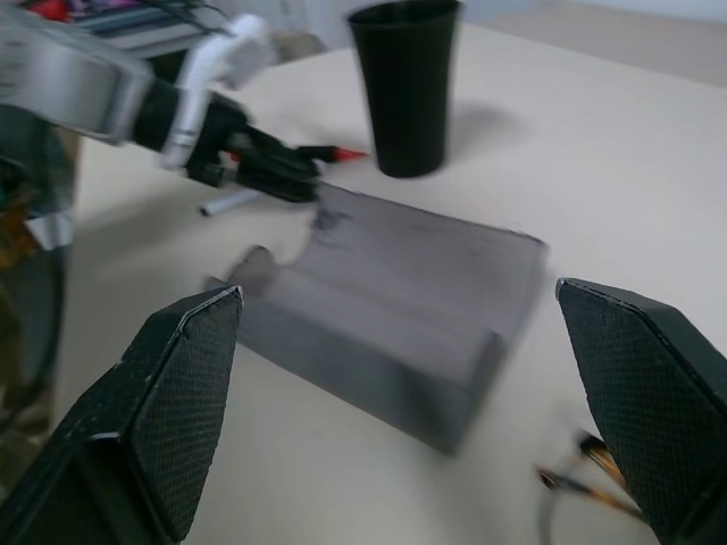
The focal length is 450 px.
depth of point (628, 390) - 3 inches
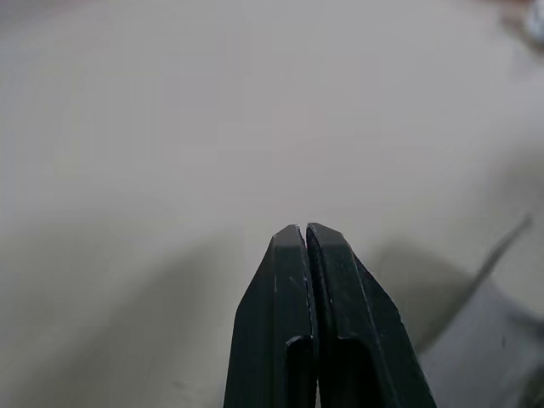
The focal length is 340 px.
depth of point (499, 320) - 6 inches
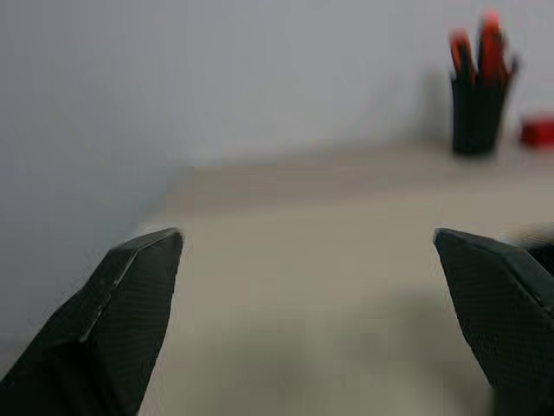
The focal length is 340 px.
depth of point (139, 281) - 3 inches
